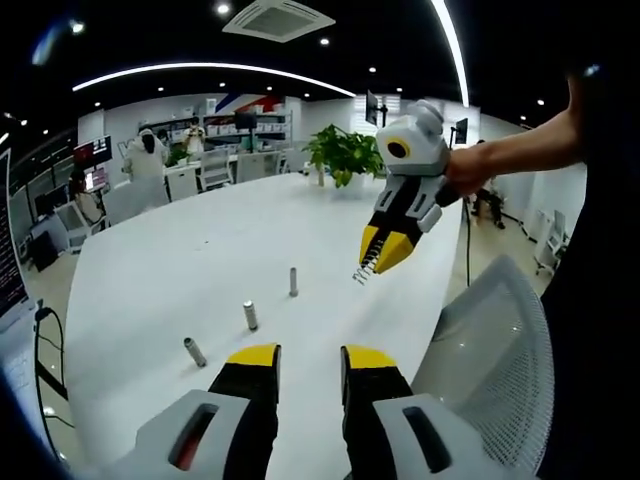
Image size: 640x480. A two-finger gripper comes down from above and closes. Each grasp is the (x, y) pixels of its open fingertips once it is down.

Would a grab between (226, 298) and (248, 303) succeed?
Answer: No

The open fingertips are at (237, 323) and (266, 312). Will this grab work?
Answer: Yes

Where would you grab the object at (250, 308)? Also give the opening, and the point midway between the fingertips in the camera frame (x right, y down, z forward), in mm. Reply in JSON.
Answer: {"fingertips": [[241, 319], [262, 315]], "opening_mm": 34, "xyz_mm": [-96, 105, 302]}

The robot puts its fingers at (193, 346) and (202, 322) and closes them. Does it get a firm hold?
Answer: No

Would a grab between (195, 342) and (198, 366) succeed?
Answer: Yes

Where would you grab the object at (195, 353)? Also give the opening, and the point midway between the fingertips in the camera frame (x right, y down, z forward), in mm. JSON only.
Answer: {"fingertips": [[186, 360], [207, 347]], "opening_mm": 38, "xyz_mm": [-161, 143, 229]}

